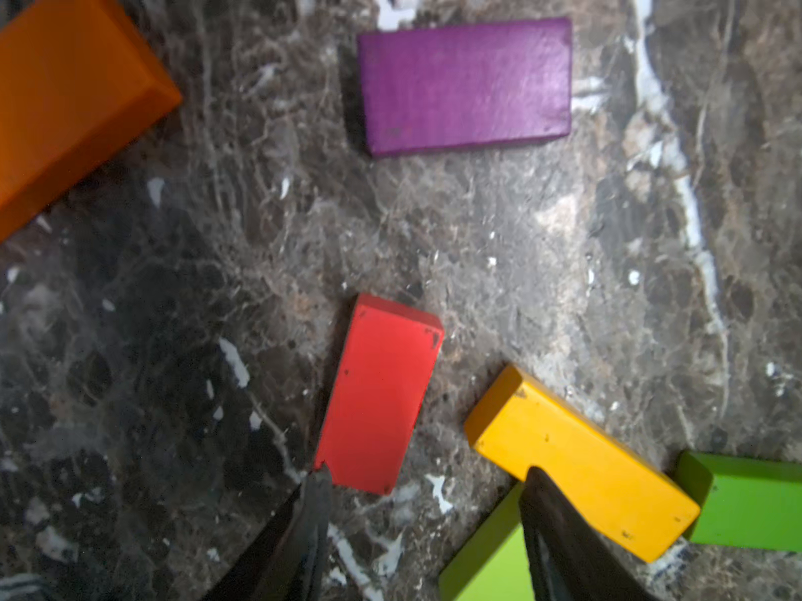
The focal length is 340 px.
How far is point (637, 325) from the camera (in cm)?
12.7
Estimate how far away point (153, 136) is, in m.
0.10
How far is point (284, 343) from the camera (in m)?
0.12
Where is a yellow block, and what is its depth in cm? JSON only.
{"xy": [526, 428], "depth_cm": 11.6}
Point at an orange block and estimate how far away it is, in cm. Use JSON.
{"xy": [65, 86], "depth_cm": 8.7}
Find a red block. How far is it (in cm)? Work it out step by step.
Pixel: (393, 345)
Opposite edges: (334, 384), (419, 409)
Apparent span = √((419 - 334)² + (409 - 384)²) = 89 px
Actual span ≈ 2.9 cm
Depth = focal length · actual span / apparent span = 340 · 2.9 / 89 = 11.1 cm
